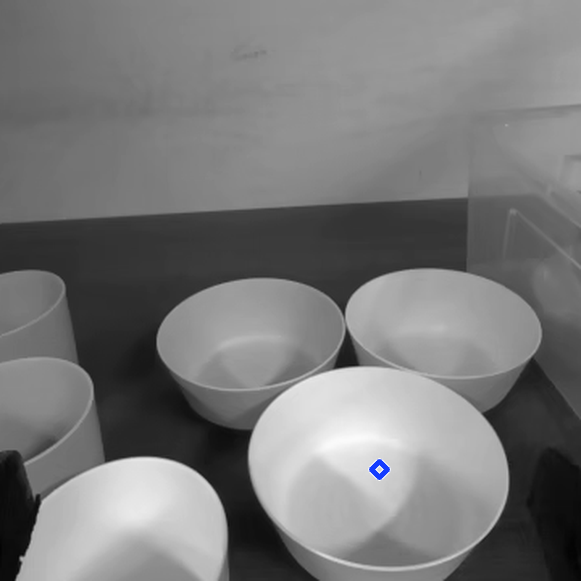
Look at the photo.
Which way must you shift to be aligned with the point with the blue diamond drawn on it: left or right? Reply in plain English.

For alignment with the point with the blue diamond drawn on it, the direction of travel is right.

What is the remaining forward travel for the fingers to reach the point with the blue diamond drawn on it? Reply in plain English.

Measured along the approach axis, the fingertips are short of the point with the blue diamond drawn on it by 14.0 cm.

